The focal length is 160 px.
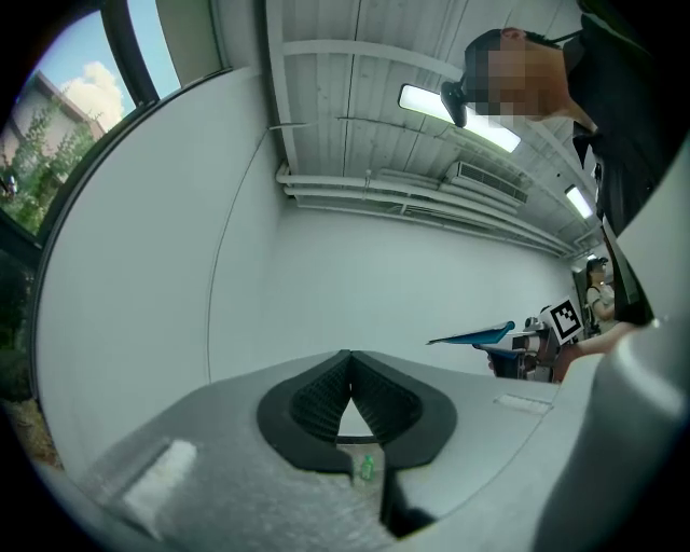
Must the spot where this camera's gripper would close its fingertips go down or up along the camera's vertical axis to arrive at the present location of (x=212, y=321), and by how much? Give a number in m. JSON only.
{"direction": "down", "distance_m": 0.250}

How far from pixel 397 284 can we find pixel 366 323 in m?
0.59

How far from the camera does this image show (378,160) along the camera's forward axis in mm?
1678

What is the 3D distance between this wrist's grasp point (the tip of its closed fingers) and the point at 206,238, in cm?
103.3

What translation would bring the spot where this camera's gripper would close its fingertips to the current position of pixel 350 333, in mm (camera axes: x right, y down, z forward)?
(24, 566, 1456)

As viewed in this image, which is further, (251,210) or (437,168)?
(437,168)

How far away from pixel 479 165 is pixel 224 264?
2833mm

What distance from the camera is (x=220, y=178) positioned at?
0.75 meters

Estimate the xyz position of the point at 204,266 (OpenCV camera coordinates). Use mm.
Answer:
(-795, -29, 730)

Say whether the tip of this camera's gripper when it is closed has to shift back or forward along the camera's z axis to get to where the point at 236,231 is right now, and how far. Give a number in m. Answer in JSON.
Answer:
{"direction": "forward", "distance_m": 0.906}

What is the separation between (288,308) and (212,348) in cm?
82.3

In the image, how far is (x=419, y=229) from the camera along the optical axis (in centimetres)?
222.2

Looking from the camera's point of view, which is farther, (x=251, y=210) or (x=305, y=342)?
(x=305, y=342)

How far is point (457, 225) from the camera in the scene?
2.27 meters

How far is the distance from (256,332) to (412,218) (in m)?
2.42

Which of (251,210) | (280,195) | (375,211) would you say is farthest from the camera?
(375,211)

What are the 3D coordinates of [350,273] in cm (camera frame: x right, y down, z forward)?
(3.6, 1.4, 180.9)

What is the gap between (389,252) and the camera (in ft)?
6.52

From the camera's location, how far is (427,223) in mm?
2237

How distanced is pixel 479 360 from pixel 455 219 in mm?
2088

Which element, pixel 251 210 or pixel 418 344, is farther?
pixel 418 344

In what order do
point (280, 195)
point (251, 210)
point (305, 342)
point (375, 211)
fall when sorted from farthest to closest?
1. point (375, 211)
2. point (280, 195)
3. point (305, 342)
4. point (251, 210)

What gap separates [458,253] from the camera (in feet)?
7.07

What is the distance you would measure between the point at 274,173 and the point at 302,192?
383 mm

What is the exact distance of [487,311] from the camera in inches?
73.38

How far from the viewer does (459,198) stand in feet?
5.66

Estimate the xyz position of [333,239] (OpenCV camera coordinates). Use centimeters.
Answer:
(-17.0, -39.2, 194.6)
